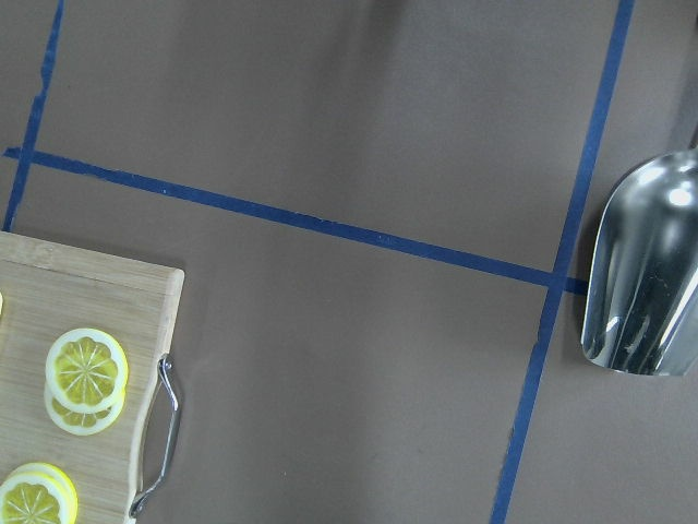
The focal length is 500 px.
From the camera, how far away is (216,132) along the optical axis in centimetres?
37.0

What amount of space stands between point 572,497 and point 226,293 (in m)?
0.281

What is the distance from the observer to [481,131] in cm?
35.4

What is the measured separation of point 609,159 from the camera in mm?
347

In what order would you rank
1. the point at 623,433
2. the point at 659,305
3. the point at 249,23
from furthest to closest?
the point at 249,23, the point at 623,433, the point at 659,305

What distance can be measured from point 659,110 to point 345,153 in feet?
0.714

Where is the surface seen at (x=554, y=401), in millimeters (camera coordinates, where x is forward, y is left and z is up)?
(348, -141, -97)

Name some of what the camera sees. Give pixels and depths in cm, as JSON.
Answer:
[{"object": "metal scoop", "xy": [645, 266], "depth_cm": 32.3}]

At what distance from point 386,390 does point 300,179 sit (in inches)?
6.41

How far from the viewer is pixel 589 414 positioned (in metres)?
0.346

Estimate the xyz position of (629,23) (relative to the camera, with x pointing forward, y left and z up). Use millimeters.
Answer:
(347, -193, 164)

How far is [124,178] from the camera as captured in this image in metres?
0.375

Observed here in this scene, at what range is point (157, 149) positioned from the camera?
1.224 feet

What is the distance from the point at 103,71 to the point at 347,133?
0.626 feet

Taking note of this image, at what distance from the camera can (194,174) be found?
0.371 m

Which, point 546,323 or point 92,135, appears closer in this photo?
point 546,323

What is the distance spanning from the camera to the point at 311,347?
36.2 cm

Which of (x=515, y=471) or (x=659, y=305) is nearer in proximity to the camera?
(x=659, y=305)
